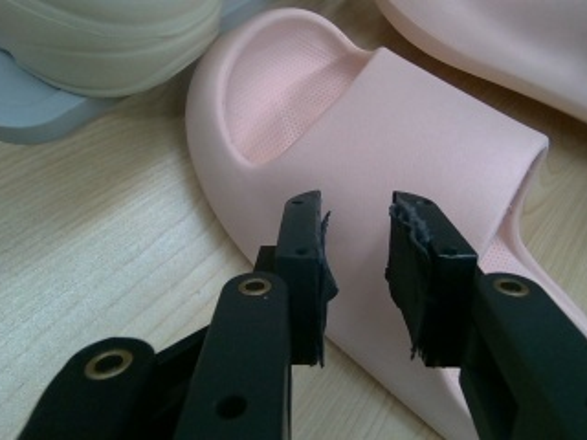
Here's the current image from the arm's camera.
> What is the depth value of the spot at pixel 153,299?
~6.1 inches
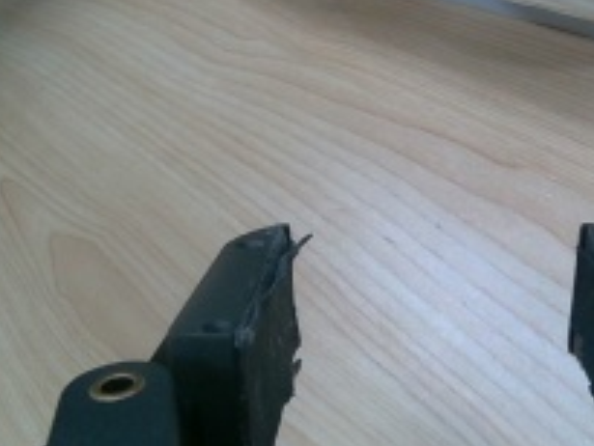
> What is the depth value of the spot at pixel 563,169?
~8.0 inches
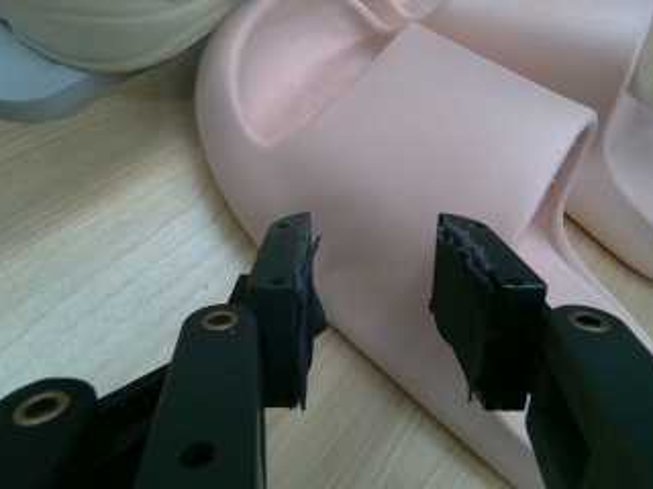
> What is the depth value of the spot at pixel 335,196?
~5.2 inches
